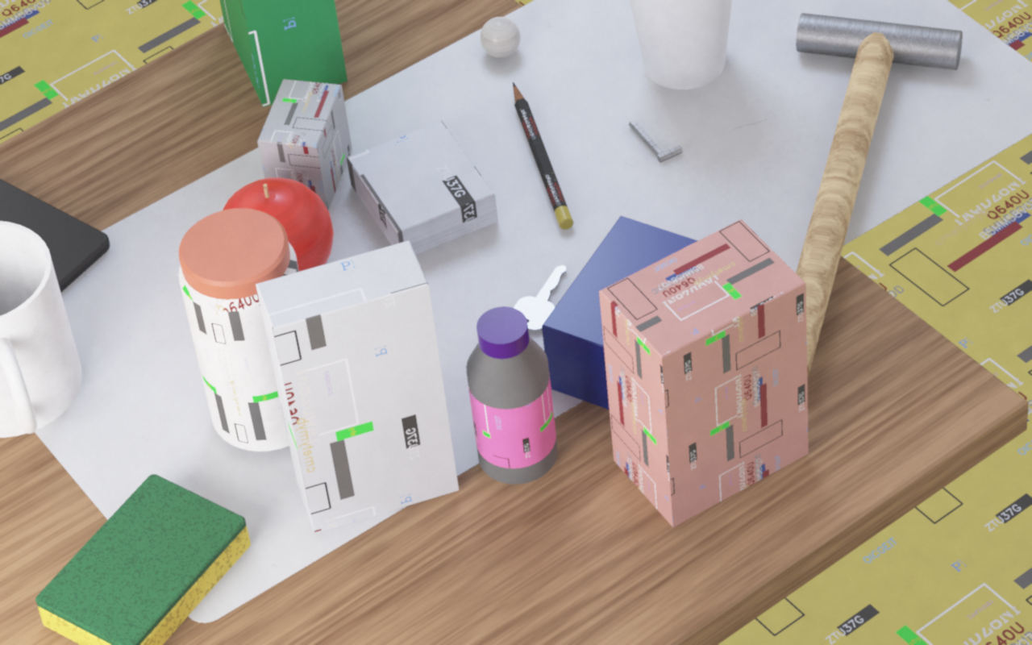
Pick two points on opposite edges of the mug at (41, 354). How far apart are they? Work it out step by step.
Real span ≈ 12.0 cm
Edges: (41, 239), (41, 427)
Apparent span = 427 − 239 = 188 px
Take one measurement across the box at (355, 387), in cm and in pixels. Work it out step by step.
Real span ≈ 9.4 cm
Edges: (280, 403), (440, 370)
Apparent span = √((440 − 280)² + (403 − 370)²) = 163 px
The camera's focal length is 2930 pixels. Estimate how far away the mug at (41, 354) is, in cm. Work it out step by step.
Depth = focal length × real span / apparent span = 2930 × 12.0 / 188 = 187.0 cm
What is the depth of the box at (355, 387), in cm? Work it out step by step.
Depth = focal length × real span / apparent span = 2930 × 9.4 / 163 = 169.0 cm
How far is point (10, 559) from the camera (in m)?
1.770
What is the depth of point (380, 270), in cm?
165.7
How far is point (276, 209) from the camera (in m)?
1.862
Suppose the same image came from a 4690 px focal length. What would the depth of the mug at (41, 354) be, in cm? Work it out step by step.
Depth = focal length × real span / apparent span = 4690 × 12.0 / 188 = 299.4 cm
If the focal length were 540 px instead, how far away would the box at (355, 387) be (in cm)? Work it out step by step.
Depth = focal length × real span / apparent span = 540 × 9.4 / 163 = 31.1 cm
